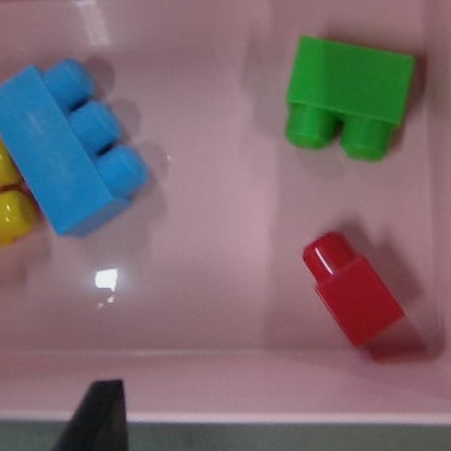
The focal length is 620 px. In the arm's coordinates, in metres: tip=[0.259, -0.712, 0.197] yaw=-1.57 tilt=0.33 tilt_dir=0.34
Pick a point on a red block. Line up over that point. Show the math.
Red block: at (360, 301)
Where the gripper would land: (327, 337)
Error right in the picture ~ 0.019 m
Error up in the picture ~ 0.020 m
Picture right, in the arm's axes = (cos(yaw), sin(yaw)) = (cos(-1.57), sin(-1.57)) = (0.001, -1.000)
Picture up, in the arm's axes = (-sin(yaw), cos(yaw)) = (1.000, 0.001)
Move = error right * picture right + error up * picture up = 0.019 * (0.001, -1.000) + 0.020 * (1.000, 0.001) = (0.020, -0.019) m
Goal = tip + move = (0.259, -0.712) + (0.020, -0.019) = (0.279, -0.731) m
Distance to move = sqrt(0.020**2 + (-0.019)**2) = 0.028 m
Lined up before moving (within 0.02 m)? 0.028 >= 0.02, so no
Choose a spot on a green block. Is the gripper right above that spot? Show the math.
Green block: at (348, 84)
Where the gripper would land: (327, 337)
Error right in the picture ~ 0.017 m
Error up in the picture ~ 0.134 m
Picture right, in the arm's axes = (cos(yaw), sin(yaw)) = (cos(-1.57), sin(-1.57)) = (0.001, -1.000)
Picture up, in the arm's axes = (-sin(yaw), cos(yaw)) = (1.000, 0.001)
Move = error right * picture right + error up * picture up = 0.017 * (0.001, -1.000) + 0.134 * (1.000, 0.001) = (0.134, -0.017) m
Goal = tip + move = (0.259, -0.712) + (0.134, -0.017) = (0.393, -0.729) m
Distance to move = sqrt(0.134**2 + (-0.017)**2) = 0.135 m
Lined up (within 0.02 m)? 0.135 >= 0.02, so no
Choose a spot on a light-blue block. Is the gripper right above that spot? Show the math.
Light-blue block: at (59, 135)
Where the gripper would land: (327, 337)
Error right in the picture ~ -0.145 m
Error up in the picture ~ 0.114 m
Picture right, in the arm's axes = (cos(yaw), sin(yaw)) = (cos(-1.57), sin(-1.57)) = (0.001, -1.000)
Picture up, in the arm's axes = (-sin(yaw), cos(yaw)) = (1.000, 0.001)
Move = error right * picture right + error up * picture up = -0.145 * (0.001, -1.000) + 0.114 * (1.000, 0.001) = (0.114, 0.145) m
Goal = tip + move = (0.259, -0.712) + (0.114, 0.145) = (0.373, -0.567) m
Distance to move = sqrt(0.114**2 + 0.145**2) = 0.184 m
Lined up (within 0.02 m)? 0.184 >= 0.02, so no
